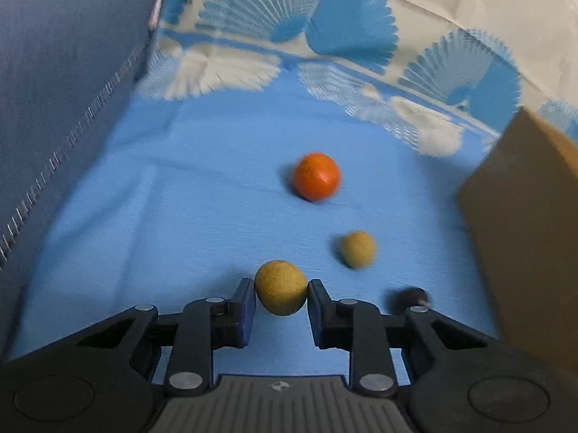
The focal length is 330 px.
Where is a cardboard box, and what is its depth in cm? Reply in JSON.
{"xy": [557, 232], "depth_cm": 19.4}
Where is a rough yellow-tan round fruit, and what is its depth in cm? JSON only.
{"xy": [281, 283], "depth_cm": 13.8}
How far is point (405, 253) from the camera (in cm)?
25.6
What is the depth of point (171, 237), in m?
0.204
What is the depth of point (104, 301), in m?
0.160
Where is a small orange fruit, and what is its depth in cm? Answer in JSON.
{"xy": [317, 174], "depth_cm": 24.7}
